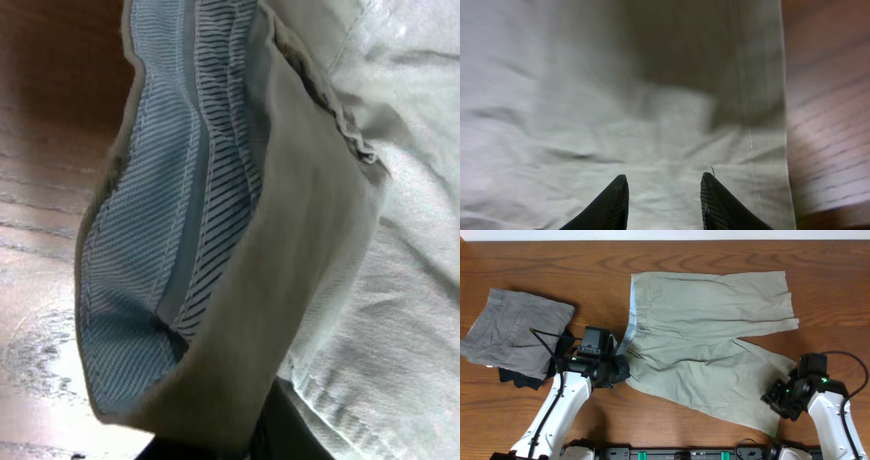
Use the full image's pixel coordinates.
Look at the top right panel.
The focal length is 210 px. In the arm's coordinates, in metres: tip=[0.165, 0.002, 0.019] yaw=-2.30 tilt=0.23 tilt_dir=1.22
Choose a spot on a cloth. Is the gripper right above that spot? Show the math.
Cloth: at (620, 96)
Spot straight below the gripper: (674, 148)
Offset right in the image ≈ -0.029 m
Offset up in the image ≈ 0.030 m
Image right, in the arm's axes = (cos(yaw), sin(yaw)) = (cos(-2.30), sin(-2.30)) = (-0.666, -0.746)
Image up, in the arm's axes = (-sin(yaw), cos(yaw)) = (0.746, -0.666)
Move = offset right × image right + offset up × image up = -0.029 × (-0.666, -0.746) + 0.030 × (0.746, -0.666) = (0.042, 0.002) m
Goal = tip + move = (0.165, 0.002) + (0.042, 0.002) = (0.207, 0.004) m
Length of the move = √(0.042² + 0.002²) = 0.042 m
Lined up (within 0.02 m)? 0.042 ≥ 0.02, so no
